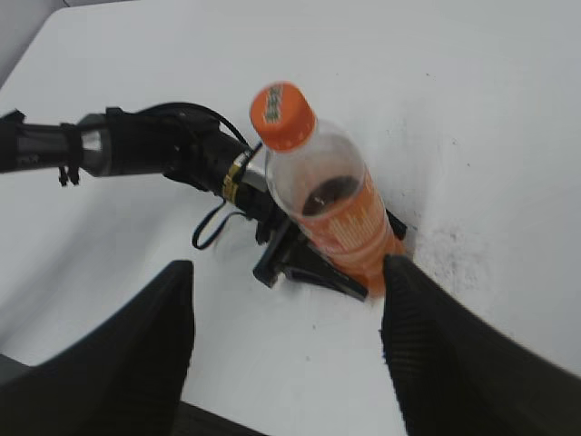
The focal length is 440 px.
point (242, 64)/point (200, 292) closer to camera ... point (200, 292)
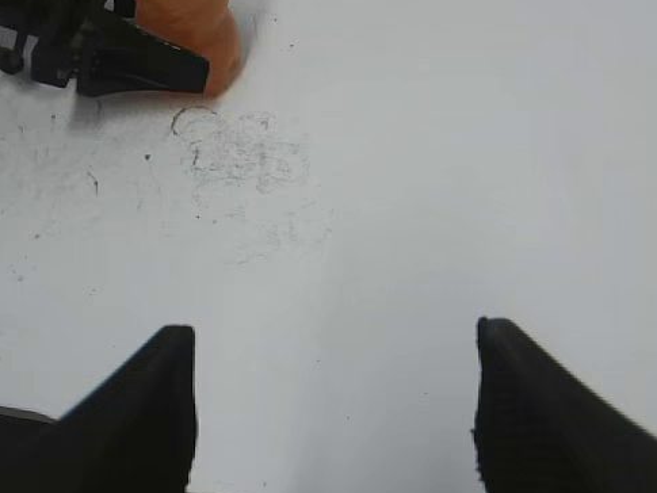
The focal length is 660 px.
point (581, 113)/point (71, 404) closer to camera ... point (71, 404)
